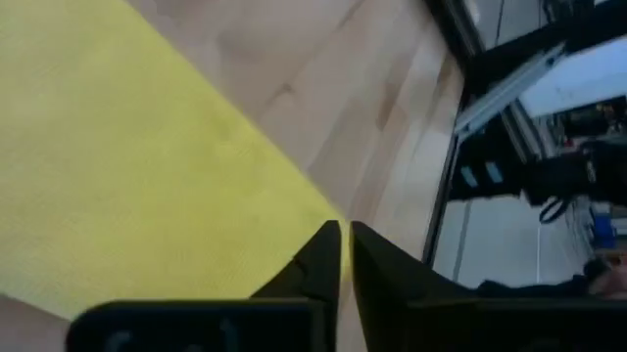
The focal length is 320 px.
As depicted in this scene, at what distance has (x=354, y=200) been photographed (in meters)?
0.23

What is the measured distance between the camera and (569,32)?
34.0 centimetres

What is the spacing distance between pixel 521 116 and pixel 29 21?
0.59 m

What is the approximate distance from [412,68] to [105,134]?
0.944ft

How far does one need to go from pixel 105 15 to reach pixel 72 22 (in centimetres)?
1.4

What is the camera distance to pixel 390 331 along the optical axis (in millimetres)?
65

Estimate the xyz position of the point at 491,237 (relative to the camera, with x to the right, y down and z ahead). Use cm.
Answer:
(135.1, 45.1, 243.4)

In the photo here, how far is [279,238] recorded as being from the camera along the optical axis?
0.574 ft

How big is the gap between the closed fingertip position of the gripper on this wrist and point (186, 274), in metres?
0.08

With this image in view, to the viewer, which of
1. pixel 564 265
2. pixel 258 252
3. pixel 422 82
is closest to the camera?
pixel 258 252

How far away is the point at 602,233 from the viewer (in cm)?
445.7

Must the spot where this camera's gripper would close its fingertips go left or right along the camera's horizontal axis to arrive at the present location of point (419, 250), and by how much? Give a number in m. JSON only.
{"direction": "right", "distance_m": 0.081}

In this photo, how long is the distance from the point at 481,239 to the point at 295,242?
247.7 centimetres

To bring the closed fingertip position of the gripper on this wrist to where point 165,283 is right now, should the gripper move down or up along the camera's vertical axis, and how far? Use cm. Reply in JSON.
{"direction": "down", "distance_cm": 2.5}

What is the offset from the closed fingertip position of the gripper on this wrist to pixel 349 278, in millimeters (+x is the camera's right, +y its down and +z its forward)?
(12, 47, 101)

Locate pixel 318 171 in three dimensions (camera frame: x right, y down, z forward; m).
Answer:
(0.002, -0.005, 0.208)

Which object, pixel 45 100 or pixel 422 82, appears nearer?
pixel 45 100

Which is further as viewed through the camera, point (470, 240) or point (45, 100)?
point (470, 240)

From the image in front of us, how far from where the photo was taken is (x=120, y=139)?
0.424 feet

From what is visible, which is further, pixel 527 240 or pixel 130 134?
pixel 527 240

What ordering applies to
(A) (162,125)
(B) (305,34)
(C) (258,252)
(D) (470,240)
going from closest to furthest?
(A) (162,125) → (C) (258,252) → (B) (305,34) → (D) (470,240)

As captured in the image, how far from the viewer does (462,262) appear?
204.6cm

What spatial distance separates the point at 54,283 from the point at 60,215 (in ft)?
0.08

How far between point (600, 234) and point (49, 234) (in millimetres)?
6062

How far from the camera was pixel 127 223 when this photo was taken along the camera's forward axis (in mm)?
126

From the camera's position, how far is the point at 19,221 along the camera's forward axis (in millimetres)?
104

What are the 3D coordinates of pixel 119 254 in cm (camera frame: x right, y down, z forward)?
(-7.7, 3.0, 12.2)
